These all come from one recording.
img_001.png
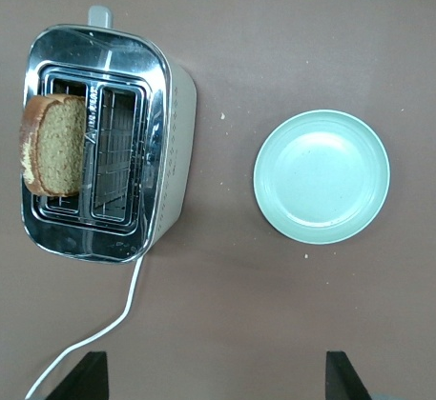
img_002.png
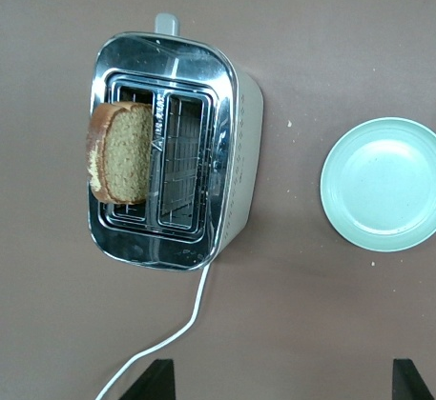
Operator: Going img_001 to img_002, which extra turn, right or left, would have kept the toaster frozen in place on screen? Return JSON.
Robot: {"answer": "right"}
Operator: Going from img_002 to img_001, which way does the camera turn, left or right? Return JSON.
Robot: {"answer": "right"}
